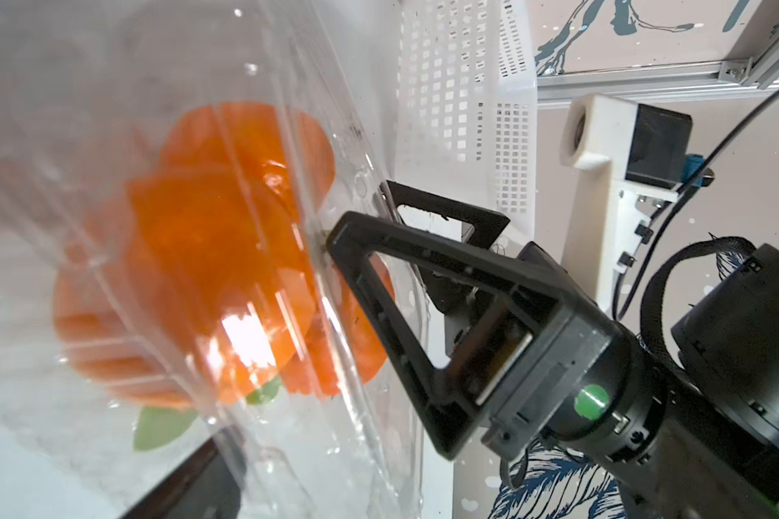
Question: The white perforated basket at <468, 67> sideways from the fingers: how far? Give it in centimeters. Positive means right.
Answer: 2

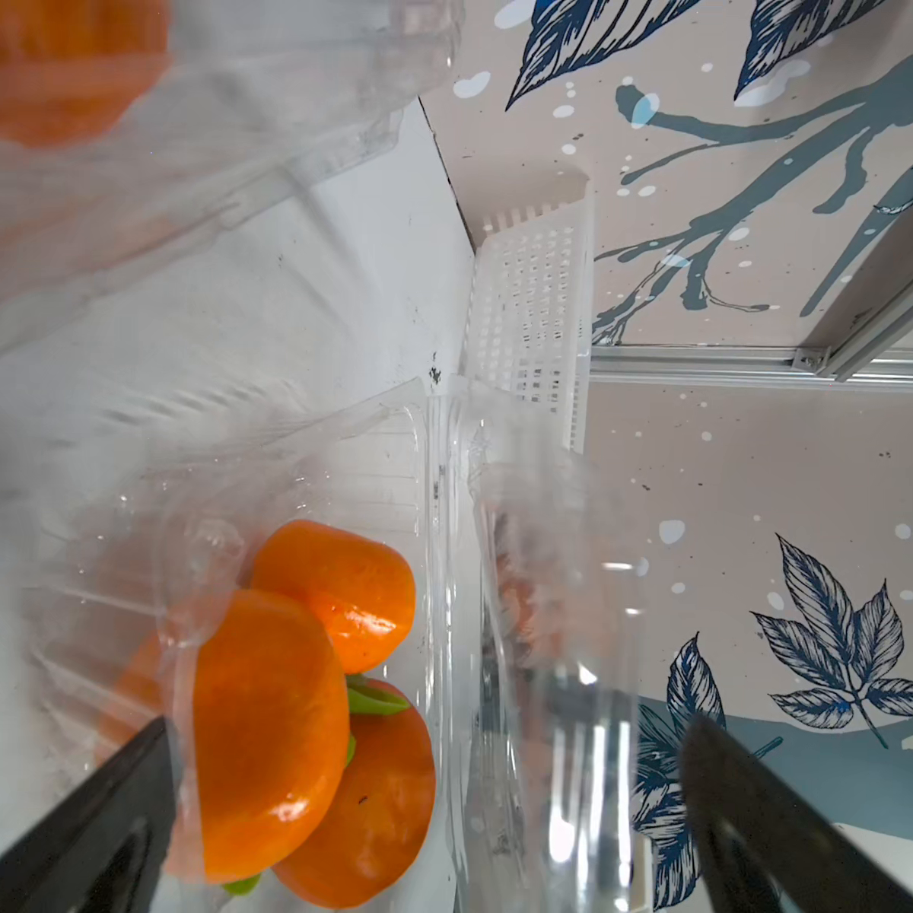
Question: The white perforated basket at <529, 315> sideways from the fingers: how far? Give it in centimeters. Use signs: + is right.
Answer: 9

